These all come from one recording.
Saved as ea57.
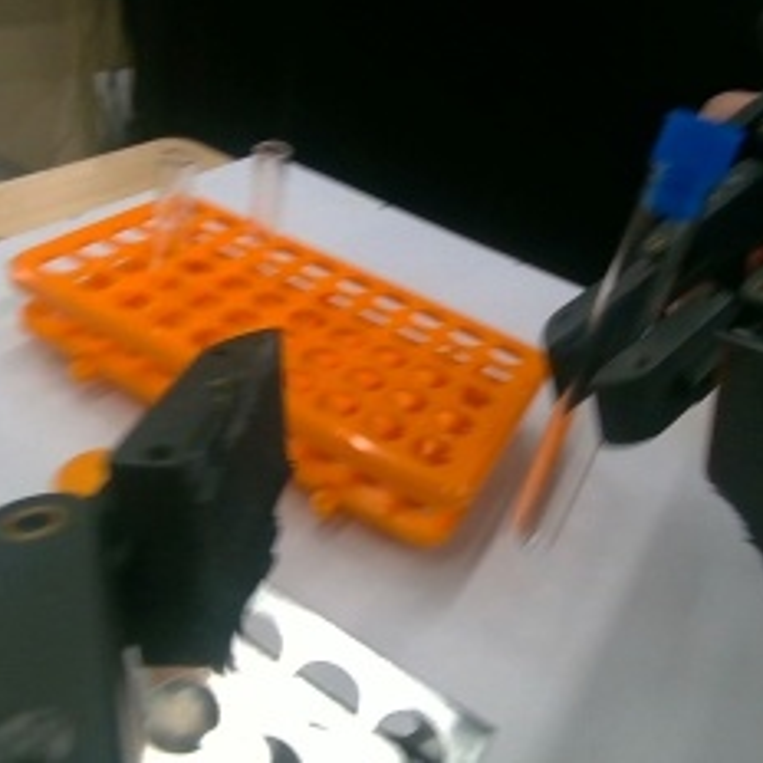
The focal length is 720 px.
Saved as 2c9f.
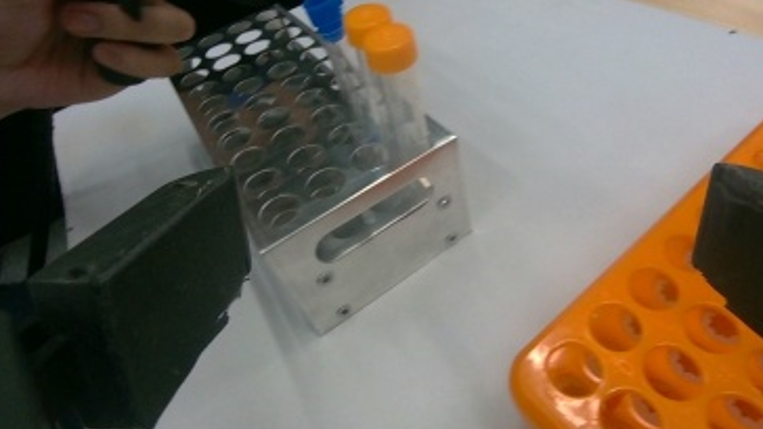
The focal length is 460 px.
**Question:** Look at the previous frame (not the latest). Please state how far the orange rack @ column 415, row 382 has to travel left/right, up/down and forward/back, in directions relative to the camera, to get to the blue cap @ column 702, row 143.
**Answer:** Right by 6.2 centimeters, up by 5.3 centimeters and back by 17.7 centimeters.

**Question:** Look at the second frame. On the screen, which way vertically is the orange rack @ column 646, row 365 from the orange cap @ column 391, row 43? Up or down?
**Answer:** Down.

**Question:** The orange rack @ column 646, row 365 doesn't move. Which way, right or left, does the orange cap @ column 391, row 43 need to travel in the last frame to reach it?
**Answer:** Right.

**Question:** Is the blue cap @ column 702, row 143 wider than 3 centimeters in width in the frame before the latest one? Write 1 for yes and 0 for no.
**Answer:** 0

